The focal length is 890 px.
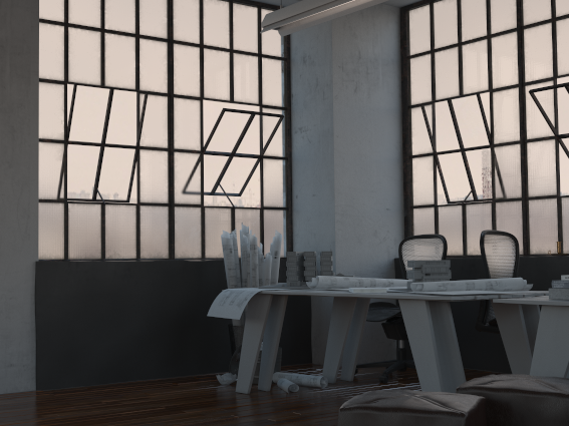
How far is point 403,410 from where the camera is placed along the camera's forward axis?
2956 millimetres

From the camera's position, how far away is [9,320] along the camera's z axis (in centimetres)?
606

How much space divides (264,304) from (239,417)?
3.19 ft

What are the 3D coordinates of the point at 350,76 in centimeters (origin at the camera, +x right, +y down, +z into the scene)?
(57, -118, 769)

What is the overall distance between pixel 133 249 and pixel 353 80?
240cm

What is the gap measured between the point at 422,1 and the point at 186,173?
261 cm

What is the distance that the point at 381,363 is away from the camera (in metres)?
6.78

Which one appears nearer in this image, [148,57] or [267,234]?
[148,57]

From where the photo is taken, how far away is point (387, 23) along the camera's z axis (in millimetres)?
8004

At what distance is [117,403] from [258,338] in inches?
39.4

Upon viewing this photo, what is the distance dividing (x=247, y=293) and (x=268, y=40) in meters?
2.95

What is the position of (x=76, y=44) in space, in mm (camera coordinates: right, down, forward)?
(-1591, -1291, 6755)

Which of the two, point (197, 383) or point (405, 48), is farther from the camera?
point (405, 48)

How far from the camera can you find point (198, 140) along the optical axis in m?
7.40

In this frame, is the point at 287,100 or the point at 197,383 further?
the point at 287,100

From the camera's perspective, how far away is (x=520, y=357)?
5164 mm

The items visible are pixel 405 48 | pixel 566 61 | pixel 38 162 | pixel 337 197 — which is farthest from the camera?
pixel 405 48

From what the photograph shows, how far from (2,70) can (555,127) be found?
406 cm

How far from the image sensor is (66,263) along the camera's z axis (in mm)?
6331

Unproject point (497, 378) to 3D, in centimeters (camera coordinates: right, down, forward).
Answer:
(85, 66, 359)

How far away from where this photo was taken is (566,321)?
406 cm

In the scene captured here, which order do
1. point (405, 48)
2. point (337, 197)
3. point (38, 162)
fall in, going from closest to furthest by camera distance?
point (38, 162)
point (337, 197)
point (405, 48)

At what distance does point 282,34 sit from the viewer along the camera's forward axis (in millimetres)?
6676
